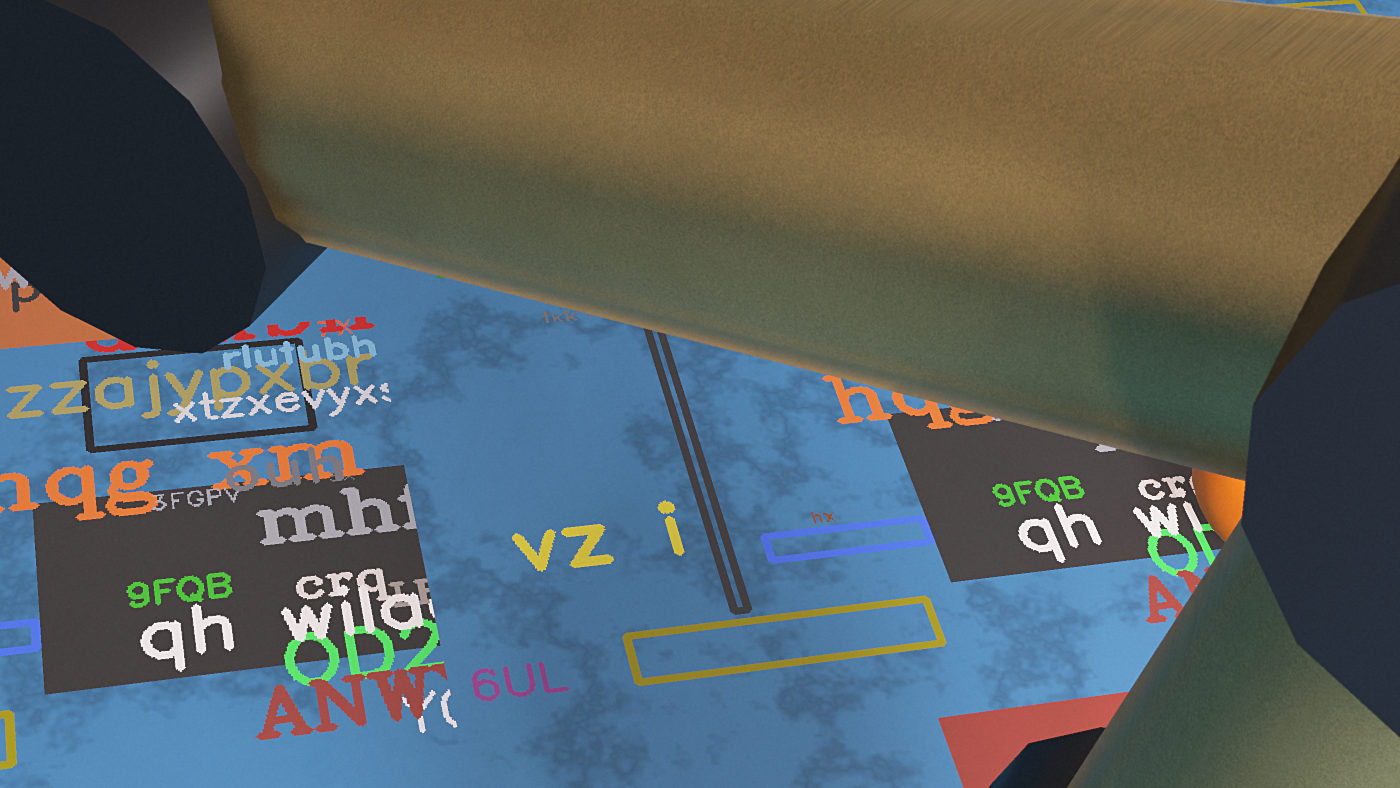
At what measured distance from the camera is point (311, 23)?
1.604 ft

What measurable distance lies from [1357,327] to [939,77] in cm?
10.8

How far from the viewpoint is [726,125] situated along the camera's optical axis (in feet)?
1.343

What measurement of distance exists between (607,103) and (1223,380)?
0.134m

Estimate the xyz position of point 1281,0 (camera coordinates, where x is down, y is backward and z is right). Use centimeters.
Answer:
(-17.5, -104.9, 25.9)

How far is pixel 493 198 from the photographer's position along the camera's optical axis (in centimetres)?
45.4

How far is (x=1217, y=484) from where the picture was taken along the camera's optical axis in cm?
79.1

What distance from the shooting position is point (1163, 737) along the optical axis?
41.2cm

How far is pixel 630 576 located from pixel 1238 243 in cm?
46.2

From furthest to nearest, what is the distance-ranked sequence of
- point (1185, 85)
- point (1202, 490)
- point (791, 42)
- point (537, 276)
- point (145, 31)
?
1. point (1202, 490)
2. point (145, 31)
3. point (537, 276)
4. point (791, 42)
5. point (1185, 85)

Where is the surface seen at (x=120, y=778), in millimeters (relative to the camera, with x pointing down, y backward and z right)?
(116, -709, -175)

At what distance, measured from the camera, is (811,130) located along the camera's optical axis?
0.397 metres

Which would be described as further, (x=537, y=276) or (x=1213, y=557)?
(x=1213, y=557)

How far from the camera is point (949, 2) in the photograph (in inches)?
15.64

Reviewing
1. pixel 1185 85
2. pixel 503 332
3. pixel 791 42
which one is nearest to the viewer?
pixel 1185 85

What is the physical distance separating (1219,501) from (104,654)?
14.52 inches

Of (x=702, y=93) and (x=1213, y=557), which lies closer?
(x=702, y=93)

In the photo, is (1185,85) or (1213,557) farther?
(1213,557)

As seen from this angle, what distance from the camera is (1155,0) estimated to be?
0.378 meters

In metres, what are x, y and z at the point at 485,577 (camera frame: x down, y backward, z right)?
(0.061, -0.777, -0.071)

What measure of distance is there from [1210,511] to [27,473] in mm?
399

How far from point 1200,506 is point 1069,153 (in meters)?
0.468

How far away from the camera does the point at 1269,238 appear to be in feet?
1.109
